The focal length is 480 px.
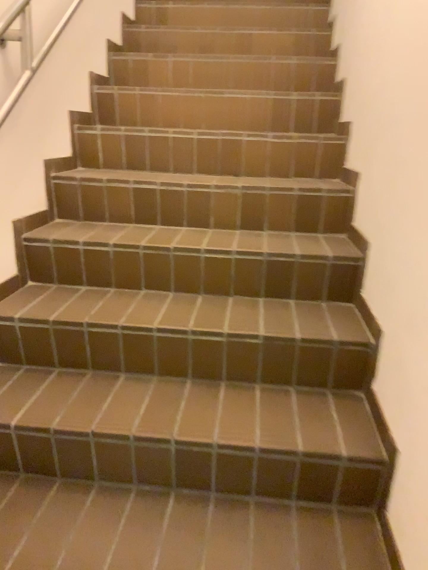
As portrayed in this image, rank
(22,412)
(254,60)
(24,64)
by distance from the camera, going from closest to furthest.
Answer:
(22,412), (24,64), (254,60)

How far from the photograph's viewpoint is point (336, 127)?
7.20 feet

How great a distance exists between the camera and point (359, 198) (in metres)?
1.78

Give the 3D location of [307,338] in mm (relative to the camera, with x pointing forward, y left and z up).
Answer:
(1375, -272, -172)

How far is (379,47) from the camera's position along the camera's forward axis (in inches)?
66.2

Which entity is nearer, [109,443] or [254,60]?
[109,443]

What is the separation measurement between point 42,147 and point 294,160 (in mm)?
1018

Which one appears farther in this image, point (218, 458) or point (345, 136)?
point (345, 136)

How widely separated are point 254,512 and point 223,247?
0.84 m

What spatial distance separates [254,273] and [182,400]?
0.49 metres

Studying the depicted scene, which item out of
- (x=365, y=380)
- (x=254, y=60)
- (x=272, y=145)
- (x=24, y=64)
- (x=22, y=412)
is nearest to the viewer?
(x=22, y=412)

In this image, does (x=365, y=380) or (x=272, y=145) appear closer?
(x=365, y=380)

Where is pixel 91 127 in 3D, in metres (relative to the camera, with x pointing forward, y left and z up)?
(2.09, 0.53, 0.67)

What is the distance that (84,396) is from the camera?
1.37 metres

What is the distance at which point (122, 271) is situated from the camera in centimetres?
166

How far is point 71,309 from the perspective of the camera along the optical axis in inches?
59.7

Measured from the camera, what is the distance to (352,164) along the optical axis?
6.27ft

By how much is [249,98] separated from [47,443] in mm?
1789

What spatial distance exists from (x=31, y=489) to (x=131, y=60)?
2133 mm

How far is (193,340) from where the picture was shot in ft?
4.59

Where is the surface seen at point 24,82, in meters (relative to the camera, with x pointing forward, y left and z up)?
(1.55, 0.61, 0.64)

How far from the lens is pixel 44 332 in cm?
146

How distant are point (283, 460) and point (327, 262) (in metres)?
0.66
